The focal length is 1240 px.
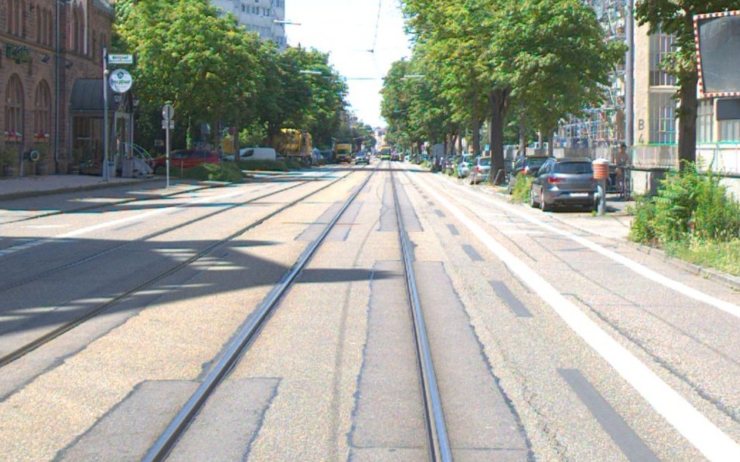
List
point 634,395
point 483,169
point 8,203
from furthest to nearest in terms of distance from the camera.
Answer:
1. point 483,169
2. point 8,203
3. point 634,395

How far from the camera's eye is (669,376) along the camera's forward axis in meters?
8.84

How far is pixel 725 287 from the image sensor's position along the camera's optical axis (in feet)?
49.6

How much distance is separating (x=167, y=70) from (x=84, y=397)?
62308 mm

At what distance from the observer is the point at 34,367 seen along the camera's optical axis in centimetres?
876

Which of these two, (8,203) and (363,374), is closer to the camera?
(363,374)

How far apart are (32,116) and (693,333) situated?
148ft

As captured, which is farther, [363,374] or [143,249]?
[143,249]

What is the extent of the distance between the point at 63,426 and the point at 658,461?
10.6ft

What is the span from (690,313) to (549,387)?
4339mm

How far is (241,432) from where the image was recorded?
692 cm

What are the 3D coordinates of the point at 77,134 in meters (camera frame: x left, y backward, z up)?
(13.77, -58.82, 4.34)

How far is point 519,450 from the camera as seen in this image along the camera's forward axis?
21.2 feet

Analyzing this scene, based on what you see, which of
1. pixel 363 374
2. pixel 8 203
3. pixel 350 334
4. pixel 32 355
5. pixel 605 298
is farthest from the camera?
pixel 8 203

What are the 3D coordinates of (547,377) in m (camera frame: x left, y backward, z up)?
(-1.21, -8.48, -0.95)

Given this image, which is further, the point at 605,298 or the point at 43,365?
the point at 605,298

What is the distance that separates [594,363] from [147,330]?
3816 mm

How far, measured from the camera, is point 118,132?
56.1 metres

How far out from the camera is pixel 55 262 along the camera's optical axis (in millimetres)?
16923

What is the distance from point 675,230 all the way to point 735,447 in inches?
509

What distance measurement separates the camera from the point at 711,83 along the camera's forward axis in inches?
682

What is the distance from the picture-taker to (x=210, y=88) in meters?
71.9

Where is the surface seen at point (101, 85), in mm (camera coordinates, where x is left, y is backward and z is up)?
(12201, -56798, 6325)
